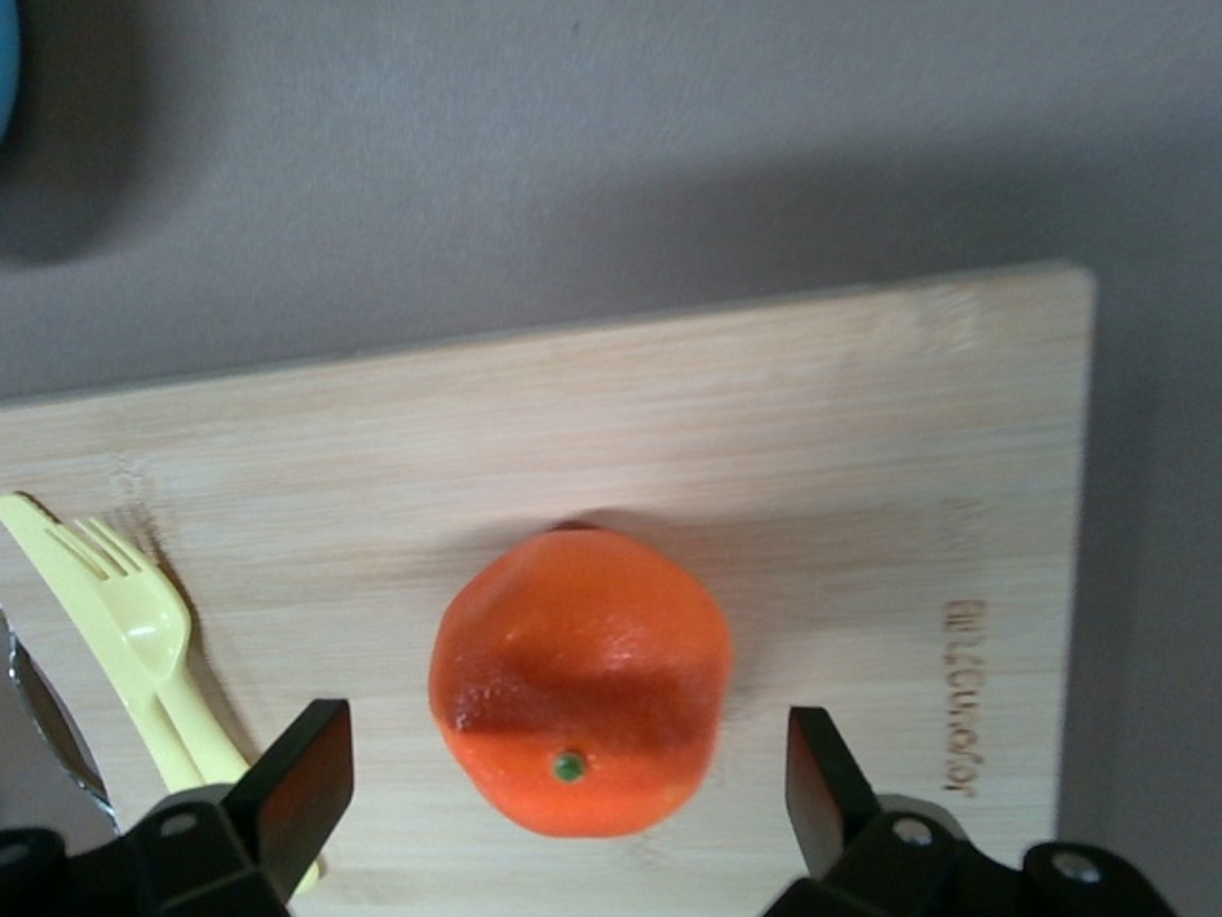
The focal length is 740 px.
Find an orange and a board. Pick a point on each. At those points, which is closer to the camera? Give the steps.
Orange: at (579, 677), depth ≈ 16.1 cm
Board: at (854, 459), depth ≈ 18.9 cm
Comparison: 16.1 < 18.9
Answer: orange
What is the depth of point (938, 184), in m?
0.175
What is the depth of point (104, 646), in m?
0.238
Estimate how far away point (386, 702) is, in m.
0.239
